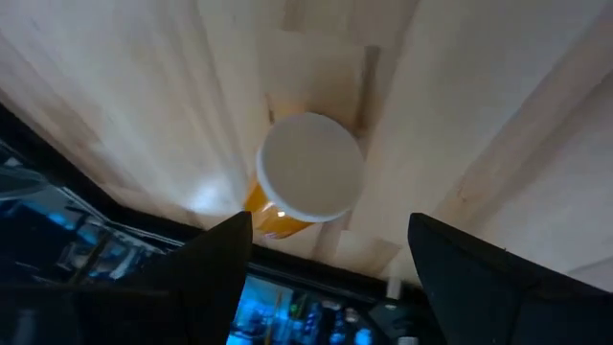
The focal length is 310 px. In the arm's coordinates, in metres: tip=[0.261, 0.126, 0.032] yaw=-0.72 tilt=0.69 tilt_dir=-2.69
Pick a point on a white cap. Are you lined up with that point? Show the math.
White cap: at (310, 165)
Going straight down, the gripper lands at: (345, 200)
Gap right in the image ≈ -0.015 m
Gap up in the image ≈ 0.008 m
Image right, in the arm's axes = (cos(yaw), sin(yaw)) = (cos(-0.72), sin(-0.72)) = (0.752, -0.659)
Image up, in the arm's axes = (-sin(yaw), cos(yaw)) = (0.659, 0.752)
Move = gap right × image right + gap up × image up = -0.015 × (0.752, -0.659) + 0.008 × (0.659, 0.752) = (-0.006, 0.016) m
Goal = tip + move = (0.261, 0.126) + (-0.006, 0.016) = (0.255, 0.142) m
Length of the move = √((-0.006)² + 0.016²) = 0.017 m
Lined up (within 0.02 m)? 0.017 < 0.02, so yes
